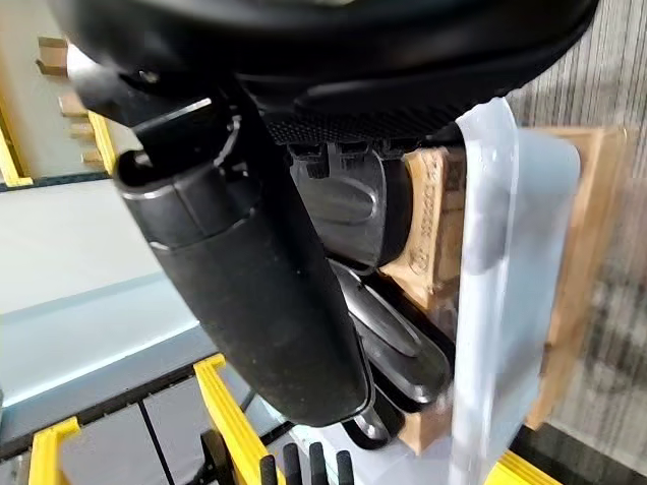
(1) How far does the spot at [202, 224] sit from the spot at [349, 14] in mm? No need to be exact. Format: JSON
Solution: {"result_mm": 42}
(2) Compute the norm of the vector from the spot at [639, 108] to the spot at [314, 415]. [mm] No need to be exact. Format: JSON
Solution: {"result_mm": 678}
(3) Estimate the distance between the camera and the spot at [639, 108]. [mm] No need to be exact. Format: JSON
Solution: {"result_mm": 479}
(4) For the spot at [446, 233] and the spot at [587, 297], whose distance to the camera is larger? Format: JSON
Solution: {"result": "spot at [587, 297]"}
(5) Along the viewing direction, how far away is the spot at [349, 14] in mm? No need to be exact. Format: JSON
Solution: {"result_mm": 44}
